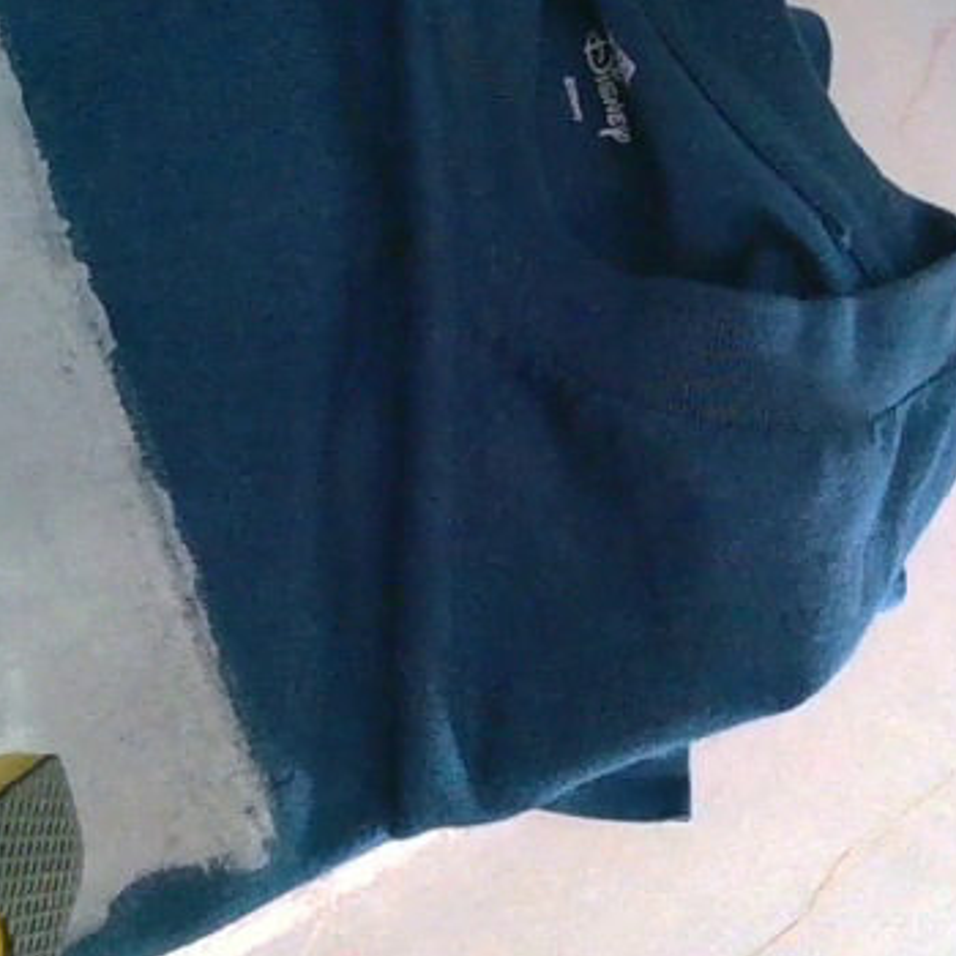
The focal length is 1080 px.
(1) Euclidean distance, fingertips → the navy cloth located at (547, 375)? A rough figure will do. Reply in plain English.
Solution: The distance separating the navy cloth from the fingertips is 10 cm.
